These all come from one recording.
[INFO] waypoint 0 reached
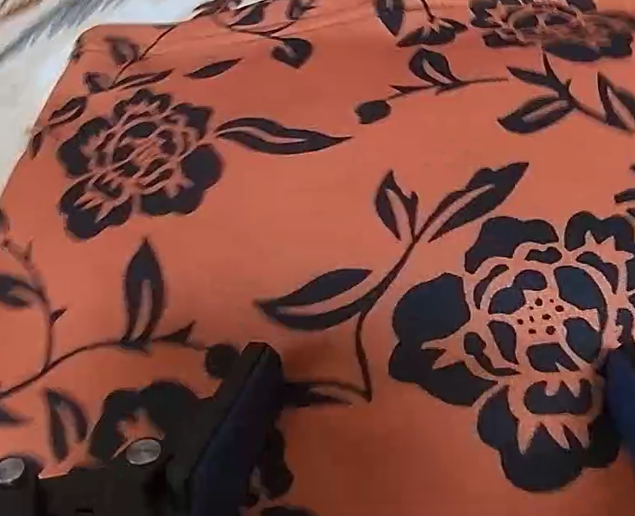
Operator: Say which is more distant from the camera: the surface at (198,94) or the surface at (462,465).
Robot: The surface at (198,94).
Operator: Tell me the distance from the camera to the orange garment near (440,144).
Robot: Approx. 0.148m.
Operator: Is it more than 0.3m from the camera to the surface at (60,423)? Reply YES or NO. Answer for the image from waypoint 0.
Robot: NO.
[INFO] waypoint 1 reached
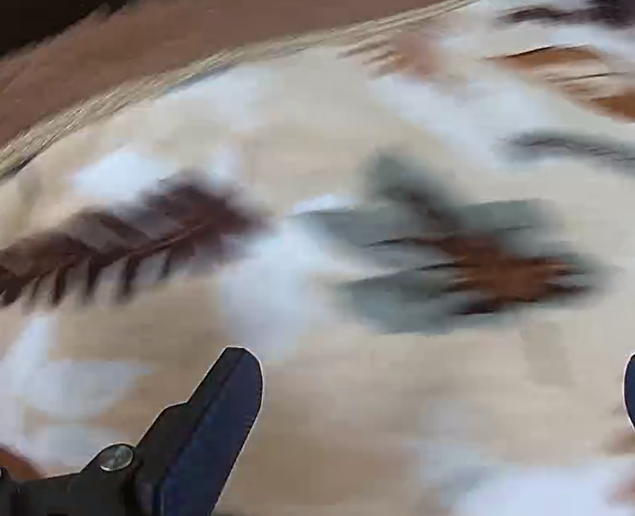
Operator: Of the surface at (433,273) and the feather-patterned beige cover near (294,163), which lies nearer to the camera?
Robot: The surface at (433,273).
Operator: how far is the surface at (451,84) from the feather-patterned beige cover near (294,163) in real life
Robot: Approx. 0.163m.
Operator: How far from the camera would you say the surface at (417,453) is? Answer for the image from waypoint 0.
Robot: Approx. 0.102m.
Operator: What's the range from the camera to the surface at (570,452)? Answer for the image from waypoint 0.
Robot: Approx. 0.094m.
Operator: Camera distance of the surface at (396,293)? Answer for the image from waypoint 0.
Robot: Approx. 0.126m.
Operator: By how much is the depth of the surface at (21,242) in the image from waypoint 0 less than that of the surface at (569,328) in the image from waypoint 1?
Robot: 0.065m.
